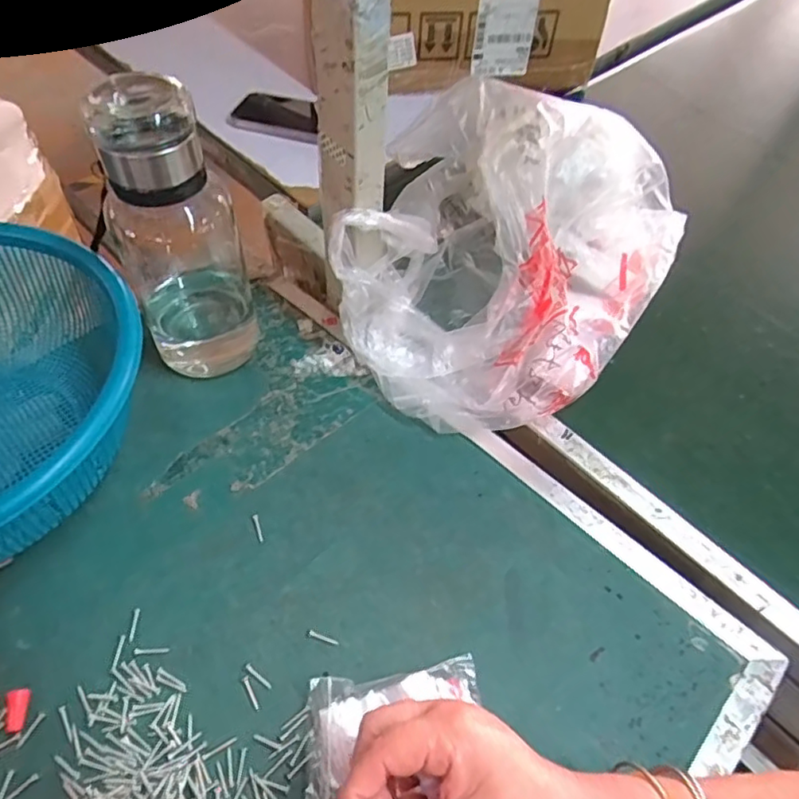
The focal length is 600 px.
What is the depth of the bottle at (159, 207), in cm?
44.7
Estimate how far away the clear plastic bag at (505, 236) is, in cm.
53.0
